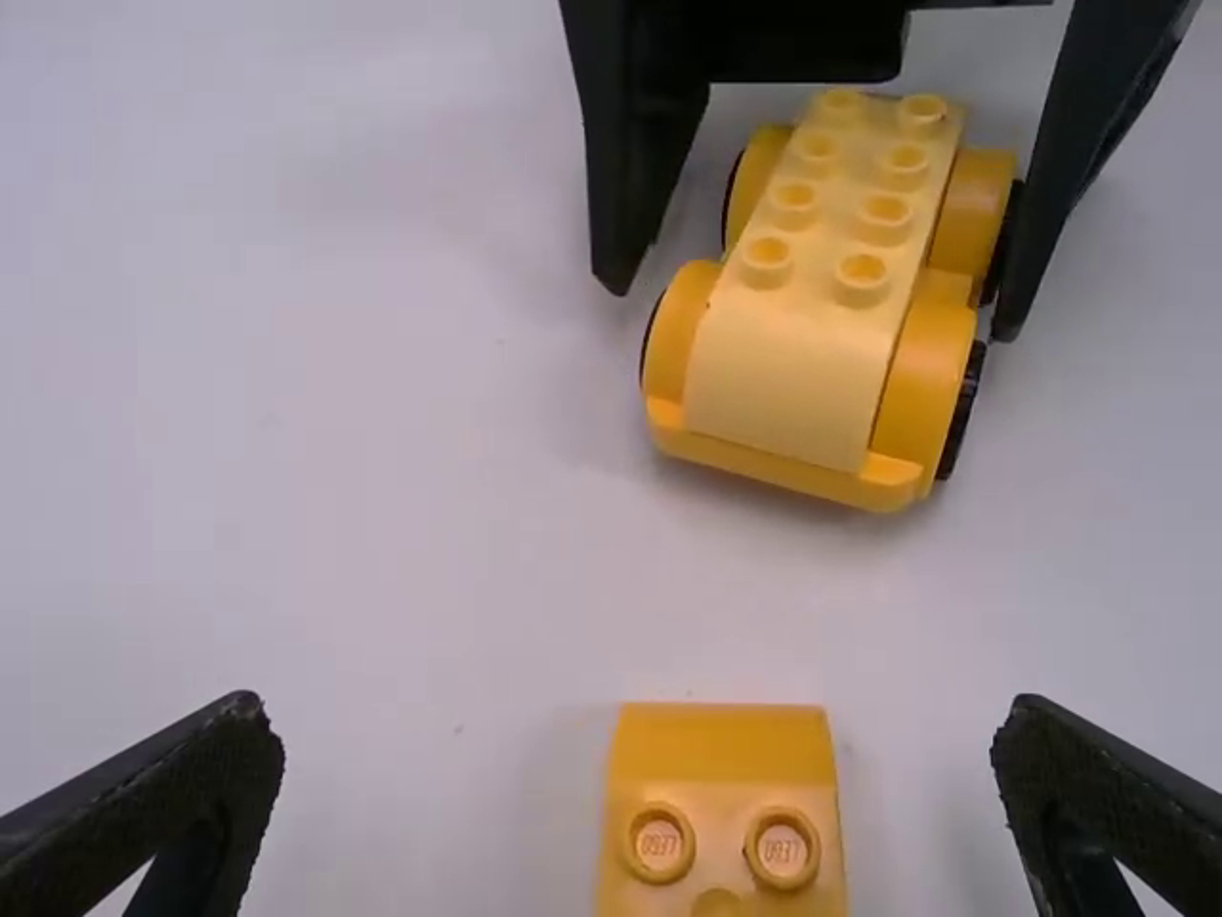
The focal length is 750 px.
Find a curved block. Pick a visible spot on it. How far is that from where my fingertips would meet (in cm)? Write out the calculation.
Where the fingertips would meet: pixel (631, 736), depth ≈ 9.5 cm
Curved block: pixel (726, 812), depth ≈ 9.8 cm
Forward = object depth - fingertip depth = 9.8 - 9.5 = 0.3 cm
Right of the fingertips ≈ 1.3 cm
Down from the fingertips ≈ 1.1 cm
Straight-line distance = sqrt(forward^2 + right^2 + down^2) = sqrt(0.3^2 + 1.3^2 + 1.1^2) = 1.7 cm
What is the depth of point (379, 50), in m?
0.285
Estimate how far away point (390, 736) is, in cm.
13.4
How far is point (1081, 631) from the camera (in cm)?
12.8
